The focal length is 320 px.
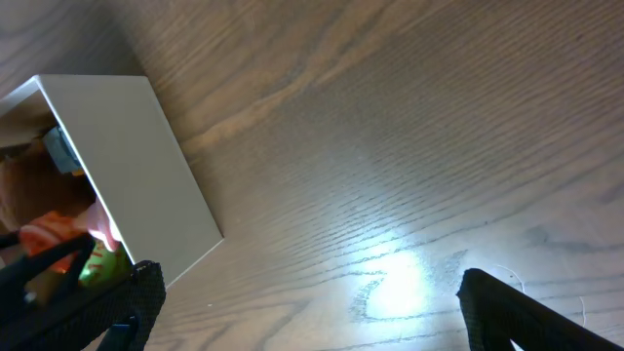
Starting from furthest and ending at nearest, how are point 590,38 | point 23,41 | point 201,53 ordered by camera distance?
point 23,41
point 201,53
point 590,38

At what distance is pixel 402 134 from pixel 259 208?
0.503ft

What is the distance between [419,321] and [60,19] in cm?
47.4

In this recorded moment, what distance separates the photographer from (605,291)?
0.795ft

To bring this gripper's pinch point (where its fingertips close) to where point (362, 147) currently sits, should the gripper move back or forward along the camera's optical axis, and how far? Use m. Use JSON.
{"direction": "forward", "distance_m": 0.175}

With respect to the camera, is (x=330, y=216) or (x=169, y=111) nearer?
(x=330, y=216)

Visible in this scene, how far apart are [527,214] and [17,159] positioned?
45.8cm

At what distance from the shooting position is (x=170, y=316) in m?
0.399

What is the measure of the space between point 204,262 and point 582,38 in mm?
385

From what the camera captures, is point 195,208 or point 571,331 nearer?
point 571,331

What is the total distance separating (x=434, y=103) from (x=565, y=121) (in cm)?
9.0

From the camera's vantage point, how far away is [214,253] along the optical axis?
350 mm

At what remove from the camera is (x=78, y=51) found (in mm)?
334

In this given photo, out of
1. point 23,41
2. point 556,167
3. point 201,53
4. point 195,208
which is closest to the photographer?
point 556,167

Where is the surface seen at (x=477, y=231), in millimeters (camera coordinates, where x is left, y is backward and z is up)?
(-139, -260, -47)

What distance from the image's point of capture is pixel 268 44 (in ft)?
0.888

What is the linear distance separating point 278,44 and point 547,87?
0.206 metres

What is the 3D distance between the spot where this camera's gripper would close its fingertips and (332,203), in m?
0.198

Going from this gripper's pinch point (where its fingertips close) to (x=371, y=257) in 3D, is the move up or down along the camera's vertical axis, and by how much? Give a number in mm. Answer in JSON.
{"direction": "down", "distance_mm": 43}

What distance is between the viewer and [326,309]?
0.324 meters

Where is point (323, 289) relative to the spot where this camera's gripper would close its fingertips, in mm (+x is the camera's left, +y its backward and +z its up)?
(-14, -224, -81)

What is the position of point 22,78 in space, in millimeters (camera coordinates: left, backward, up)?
(336, -368, 112)

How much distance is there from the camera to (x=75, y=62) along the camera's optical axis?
0.338 meters

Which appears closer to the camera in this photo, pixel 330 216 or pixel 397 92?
pixel 397 92

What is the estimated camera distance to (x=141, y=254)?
0.813 feet

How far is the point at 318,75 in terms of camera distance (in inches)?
10.43

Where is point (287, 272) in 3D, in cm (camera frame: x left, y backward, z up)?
(2.3, -32.7, -10.2)
